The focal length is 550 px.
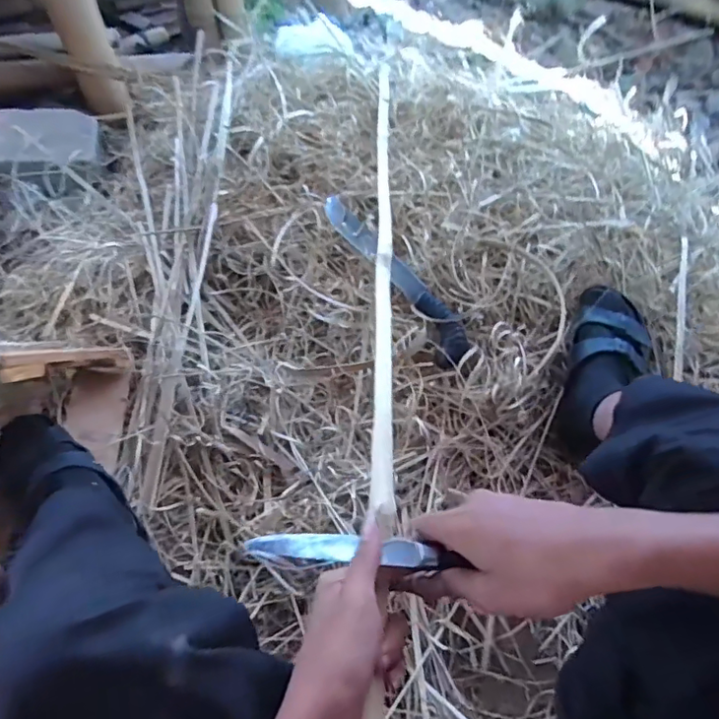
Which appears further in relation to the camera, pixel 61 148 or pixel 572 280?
pixel 61 148

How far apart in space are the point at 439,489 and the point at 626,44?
156.5 centimetres

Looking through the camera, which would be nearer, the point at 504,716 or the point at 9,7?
the point at 504,716

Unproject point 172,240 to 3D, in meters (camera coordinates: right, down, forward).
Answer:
(-0.327, -0.208, 0.963)

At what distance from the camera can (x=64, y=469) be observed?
673mm

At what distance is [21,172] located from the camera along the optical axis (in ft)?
3.287

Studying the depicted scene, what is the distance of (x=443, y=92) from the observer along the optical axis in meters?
1.056

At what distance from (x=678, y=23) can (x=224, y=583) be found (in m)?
1.790

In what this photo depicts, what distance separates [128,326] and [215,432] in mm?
258

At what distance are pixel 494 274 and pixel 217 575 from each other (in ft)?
1.987

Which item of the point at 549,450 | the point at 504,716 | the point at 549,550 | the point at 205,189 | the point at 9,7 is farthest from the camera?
the point at 9,7

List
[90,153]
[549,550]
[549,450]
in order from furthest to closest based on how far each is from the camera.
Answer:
[90,153] > [549,450] > [549,550]

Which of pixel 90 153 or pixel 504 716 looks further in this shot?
pixel 90 153

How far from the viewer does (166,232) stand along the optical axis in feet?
3.192

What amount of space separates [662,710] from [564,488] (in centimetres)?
40.6

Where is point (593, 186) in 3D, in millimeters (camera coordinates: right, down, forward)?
(407, -301, 955)

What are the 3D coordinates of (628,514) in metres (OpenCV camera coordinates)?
(0.159, 0.092, 0.324)

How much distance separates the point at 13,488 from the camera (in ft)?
2.270

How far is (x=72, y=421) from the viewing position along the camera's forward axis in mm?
795

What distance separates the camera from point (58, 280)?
889mm

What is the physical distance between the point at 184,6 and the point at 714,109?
4.421 ft

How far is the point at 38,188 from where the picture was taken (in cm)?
99.7

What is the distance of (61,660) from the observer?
0.281 meters
